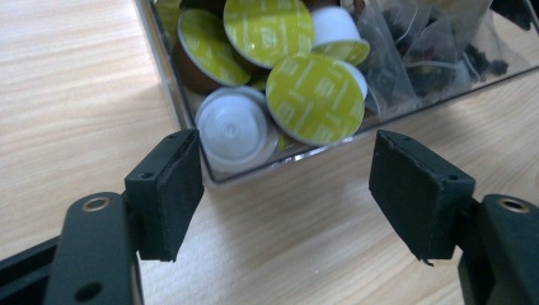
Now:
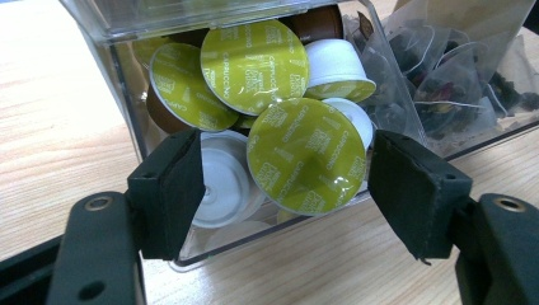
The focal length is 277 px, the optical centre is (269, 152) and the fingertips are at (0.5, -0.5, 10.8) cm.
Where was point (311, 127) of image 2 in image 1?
[318, 76]
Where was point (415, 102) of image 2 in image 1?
[403, 64]
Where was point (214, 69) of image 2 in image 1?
[235, 27]
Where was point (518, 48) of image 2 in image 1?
[488, 22]
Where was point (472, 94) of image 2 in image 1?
[449, 56]
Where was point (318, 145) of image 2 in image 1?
[325, 90]
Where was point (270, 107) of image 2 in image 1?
[283, 60]
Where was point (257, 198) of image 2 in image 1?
[272, 142]
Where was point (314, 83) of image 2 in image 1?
[318, 44]
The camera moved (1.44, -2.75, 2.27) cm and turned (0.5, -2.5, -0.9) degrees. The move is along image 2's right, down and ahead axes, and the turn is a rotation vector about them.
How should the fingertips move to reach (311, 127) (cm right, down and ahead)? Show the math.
Same point in image 1: (318, 76)
Lens distortion: small
Corrected for the turn = (318, 76) rotated by (-0.5, 2.5, 0.9) degrees = (332, 79)
Parallax in y = 79 − 127 = -48 px
Pixels from centre = 79 − 152 = -73 px
Depth = (focal length × move down − pixels from centre × move ahead) ÷ parallax = (277 × (-2.75) − (-73) × 2.27) ÷ (-48) = (-761.75 − (-165.71)) ÷ (-48) = -596.04 ÷ (-48) = 12.4 cm
Right of the camera = (x − centre x) × depth ÷ focal length = (311 − 269) × 12.4 ÷ 277 = 1.9 cm
Down from the camera = (y − centre y) × depth ÷ focal length = (127 − 152) × 12.4 ÷ 277 = -1.1 cm
From the fingertips = (right, down, depth) − fingertips = (1.9, -1.1, 12.4) − (0.5, -0.5, 10.8) = (1.4, -0.6, 1.6) cm
Between the fingers? no
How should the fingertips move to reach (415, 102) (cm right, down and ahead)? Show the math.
Same point in image 1: (403, 64)
Lens distortion: small
Corrected for the turn = (403, 64) rotated by (-0.5, 2.5, 0.9) degrees = (419, 67)
Parallax in y = 67 − 102 = -35 px
Pixels from centre = 67 − 152 = -85 px
Depth = (focal length × move down − pixels from centre × move ahead) ÷ parallax = (277 × (-2.75) − (-85) × 2.27) ÷ (-35) = (-761.75 − (-192.95)) ÷ (-35) = -568.8 ÷ (-35) = 16.3 cm
Right of the camera = (x − centre x) × depth ÷ focal length = (415 − 269) × 16.3 ÷ 277 = 8.6 cm
Down from the camera = (y − centre y) × depth ÷ focal length = (102 − 152) × 16.3 ÷ 277 = -2.9 cm
From the fingertips = (right, down, depth) − fingertips = (8.6, -2.9, 16.3) − (0.5, -0.5, 10.8) = (8.1, -2.4, 5.5) cm
Between the fingers? no
